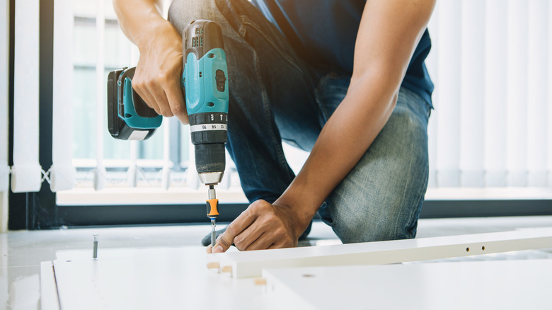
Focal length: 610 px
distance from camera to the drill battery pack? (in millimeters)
About 845 mm

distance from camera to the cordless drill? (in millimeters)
About 700 mm

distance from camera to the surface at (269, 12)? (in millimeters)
About 984 mm

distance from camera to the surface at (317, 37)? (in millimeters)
About 932 mm

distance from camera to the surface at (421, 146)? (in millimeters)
About 852 mm

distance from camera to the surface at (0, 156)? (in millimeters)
About 1056 mm

